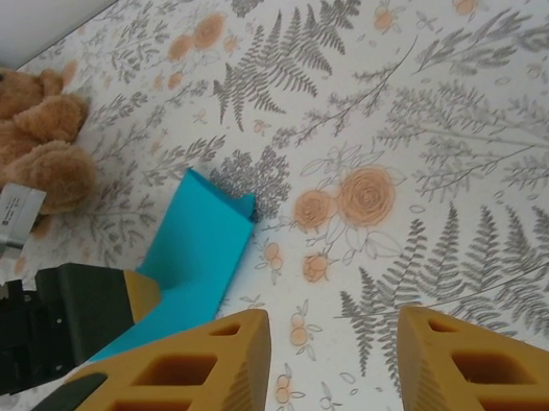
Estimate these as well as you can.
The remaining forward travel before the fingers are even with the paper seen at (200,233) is 19.3 cm.
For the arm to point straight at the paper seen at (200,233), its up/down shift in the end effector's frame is 10.3 cm down.
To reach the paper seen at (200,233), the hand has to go left.
